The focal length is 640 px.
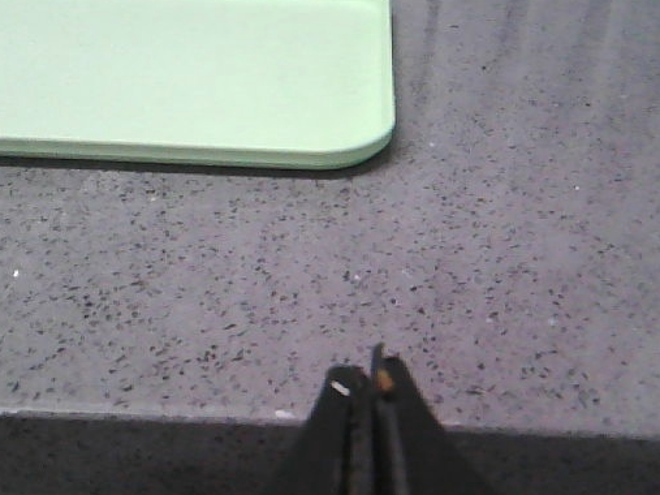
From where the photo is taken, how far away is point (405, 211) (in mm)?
255

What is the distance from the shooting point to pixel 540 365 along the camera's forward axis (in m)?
0.189

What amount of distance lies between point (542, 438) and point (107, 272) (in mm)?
149

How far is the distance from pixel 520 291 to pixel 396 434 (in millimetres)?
140

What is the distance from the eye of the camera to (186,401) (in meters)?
0.178

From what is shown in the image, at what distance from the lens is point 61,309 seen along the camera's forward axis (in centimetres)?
20.8

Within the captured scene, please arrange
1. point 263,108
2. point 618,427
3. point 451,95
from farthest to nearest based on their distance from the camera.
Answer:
point 451,95 → point 263,108 → point 618,427

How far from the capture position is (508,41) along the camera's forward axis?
0.421 m

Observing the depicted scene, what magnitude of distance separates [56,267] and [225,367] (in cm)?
7.9

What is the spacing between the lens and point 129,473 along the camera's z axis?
184 mm

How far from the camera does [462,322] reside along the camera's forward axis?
0.668 ft

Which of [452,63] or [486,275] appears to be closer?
[486,275]

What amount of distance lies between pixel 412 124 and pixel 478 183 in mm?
62

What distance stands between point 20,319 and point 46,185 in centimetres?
8.2

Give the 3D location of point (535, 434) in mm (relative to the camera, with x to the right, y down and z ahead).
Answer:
(55, 50, 170)

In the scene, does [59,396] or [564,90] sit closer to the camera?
[59,396]

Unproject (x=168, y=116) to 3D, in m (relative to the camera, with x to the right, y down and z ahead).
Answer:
(-0.079, -0.064, 0.318)

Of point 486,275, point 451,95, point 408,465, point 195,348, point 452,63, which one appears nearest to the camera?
point 408,465

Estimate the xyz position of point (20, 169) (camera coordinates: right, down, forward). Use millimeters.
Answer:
(-131, -33, 279)

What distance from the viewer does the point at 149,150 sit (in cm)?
27.2

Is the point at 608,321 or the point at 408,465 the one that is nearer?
the point at 408,465

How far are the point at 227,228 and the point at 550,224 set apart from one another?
125 mm

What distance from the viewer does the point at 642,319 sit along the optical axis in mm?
205
